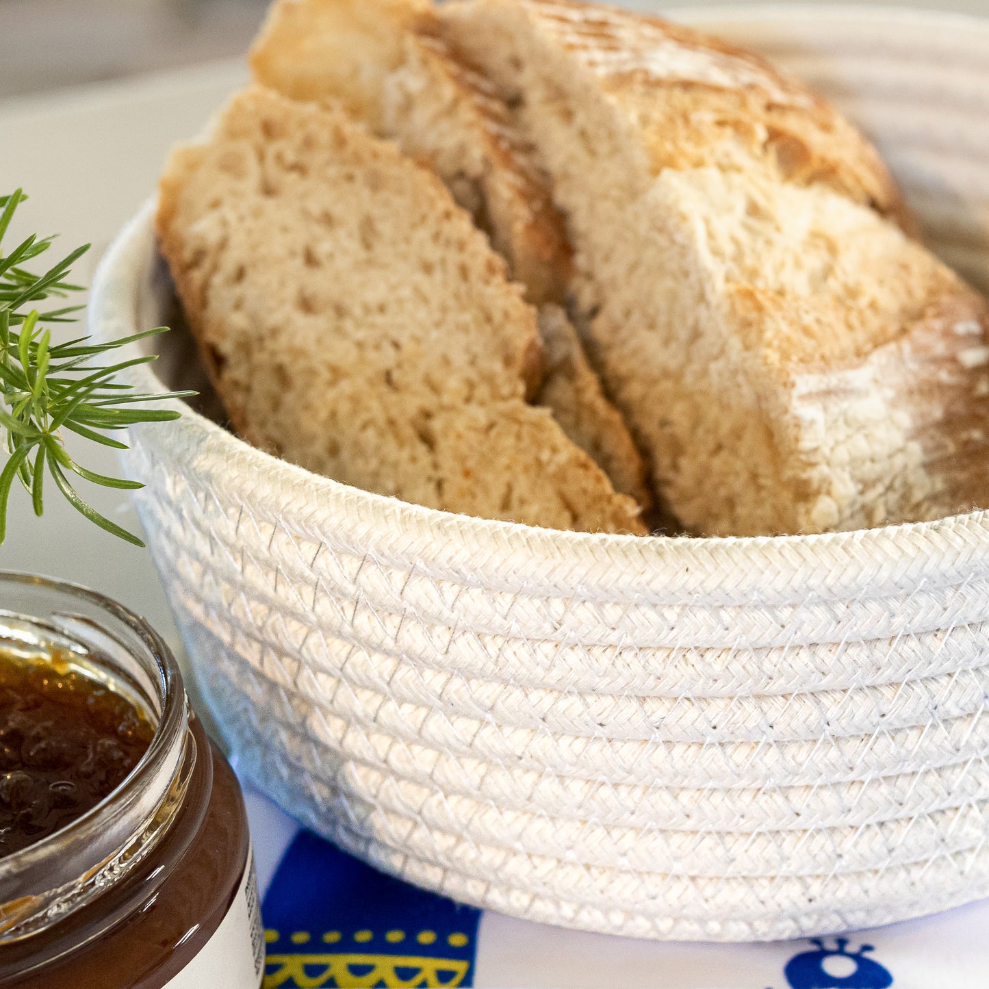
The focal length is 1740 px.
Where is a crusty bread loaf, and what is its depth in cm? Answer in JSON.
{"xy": [367, 319], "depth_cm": 39.0}
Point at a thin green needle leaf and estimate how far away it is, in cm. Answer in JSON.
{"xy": [87, 508], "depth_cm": 28.7}
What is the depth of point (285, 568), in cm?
30.8
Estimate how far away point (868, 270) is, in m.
0.39
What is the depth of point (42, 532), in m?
0.43
